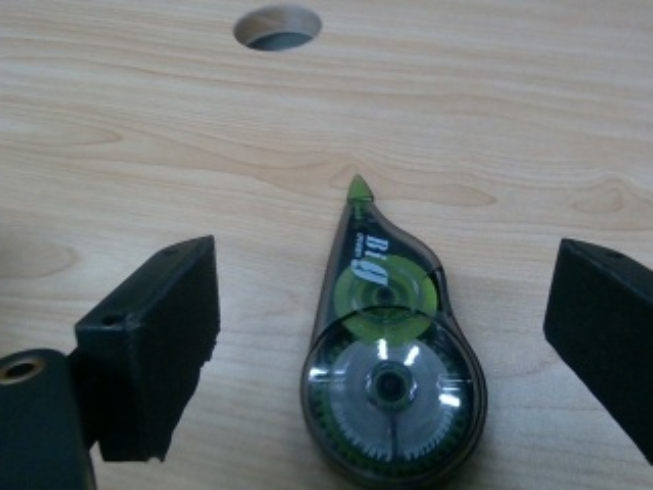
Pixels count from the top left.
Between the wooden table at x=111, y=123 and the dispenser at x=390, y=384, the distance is 17.6 centimeters.
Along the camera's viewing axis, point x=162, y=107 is 21.3 centimeters out.
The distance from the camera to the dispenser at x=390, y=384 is 11.6 centimeters.
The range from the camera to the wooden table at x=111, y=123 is 20.8 centimeters.
